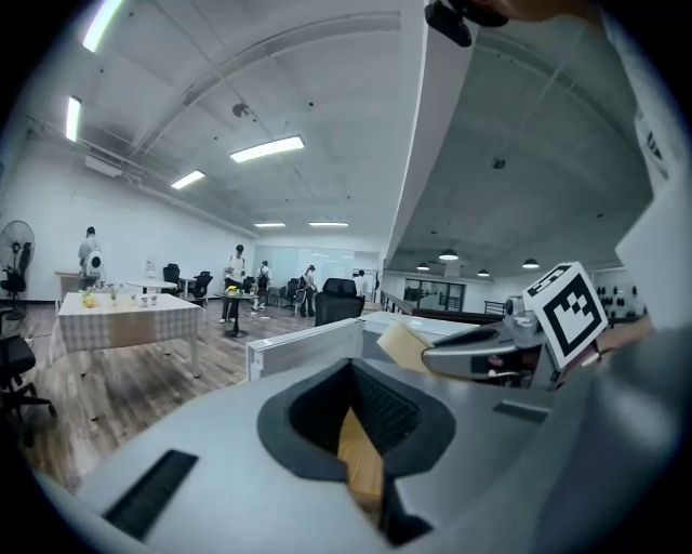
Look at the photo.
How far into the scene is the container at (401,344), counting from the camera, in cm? 19.7 centimeters
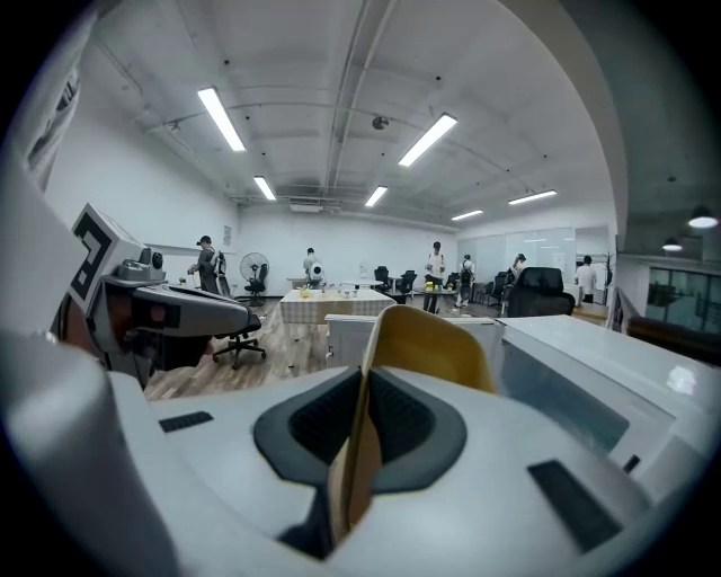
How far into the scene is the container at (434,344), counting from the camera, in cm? 15.6 centimeters
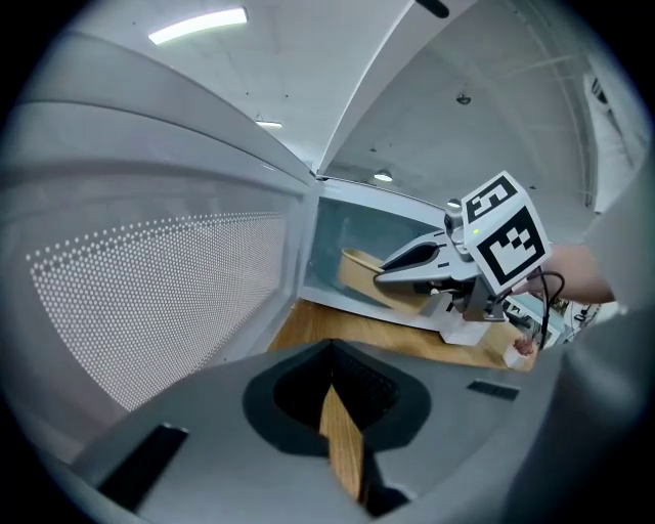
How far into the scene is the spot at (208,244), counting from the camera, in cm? 8.3 centimeters
